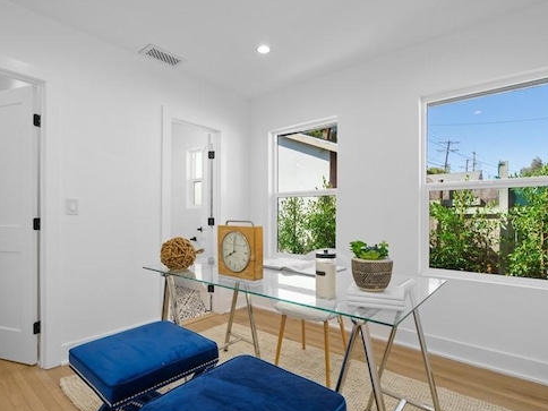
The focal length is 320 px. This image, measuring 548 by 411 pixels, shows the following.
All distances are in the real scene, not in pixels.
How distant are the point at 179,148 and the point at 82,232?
2903 mm

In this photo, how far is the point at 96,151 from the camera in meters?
2.70

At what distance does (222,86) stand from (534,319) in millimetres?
3605

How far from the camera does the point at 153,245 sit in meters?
3.08

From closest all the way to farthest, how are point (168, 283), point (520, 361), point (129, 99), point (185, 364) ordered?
point (185, 364)
point (168, 283)
point (520, 361)
point (129, 99)

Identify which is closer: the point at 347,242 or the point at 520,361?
the point at 520,361

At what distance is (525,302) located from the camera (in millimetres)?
2320

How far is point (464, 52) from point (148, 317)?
3.61 meters

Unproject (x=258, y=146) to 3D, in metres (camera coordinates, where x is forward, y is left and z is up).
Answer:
(4.09, 0.20, 0.75)

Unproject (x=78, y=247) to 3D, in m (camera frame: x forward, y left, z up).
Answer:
(2.57, 1.59, -0.34)

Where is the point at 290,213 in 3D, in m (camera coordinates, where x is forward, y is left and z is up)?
(3.89, -0.20, -0.10)

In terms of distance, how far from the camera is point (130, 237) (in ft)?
9.57

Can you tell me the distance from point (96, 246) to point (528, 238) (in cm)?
342

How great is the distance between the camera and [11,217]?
247 cm

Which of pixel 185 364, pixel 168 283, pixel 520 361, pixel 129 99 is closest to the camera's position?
pixel 185 364

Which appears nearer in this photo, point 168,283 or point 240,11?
point 168,283

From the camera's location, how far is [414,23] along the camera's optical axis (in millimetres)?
2523

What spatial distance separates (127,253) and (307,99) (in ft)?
8.06

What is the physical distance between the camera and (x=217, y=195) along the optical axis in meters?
3.77

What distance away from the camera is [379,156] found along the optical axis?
301cm

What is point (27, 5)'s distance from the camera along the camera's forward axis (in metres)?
2.29

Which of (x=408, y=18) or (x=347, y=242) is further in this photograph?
(x=347, y=242)

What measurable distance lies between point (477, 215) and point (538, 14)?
1.48 m
